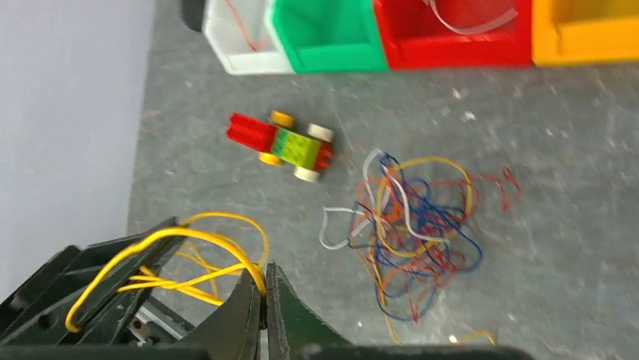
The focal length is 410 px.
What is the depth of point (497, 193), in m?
0.347
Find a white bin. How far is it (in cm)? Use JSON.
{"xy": [245, 61], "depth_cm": 51.1}
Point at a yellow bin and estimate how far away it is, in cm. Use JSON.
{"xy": [587, 30], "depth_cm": 26.7}
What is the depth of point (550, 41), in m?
0.282
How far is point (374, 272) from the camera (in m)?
0.429
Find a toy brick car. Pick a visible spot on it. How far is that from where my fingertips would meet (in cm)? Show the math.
Where the fingertips would meet: at (266, 272), depth: about 14.9 cm
Toy brick car: at (292, 147), depth: about 44.4 cm
Ahead = object depth - fingertip depth = 44.4 - 14.9 = 29.5 cm
Right of the fingertips: about 2.7 cm
Down from the fingertips: about -10.3 cm
Straight-line distance = sqrt(ahead^2 + right^2 + down^2) = sqrt(29.5^2 + 2.7^2 + (-10.3)^2) = 31.4 cm
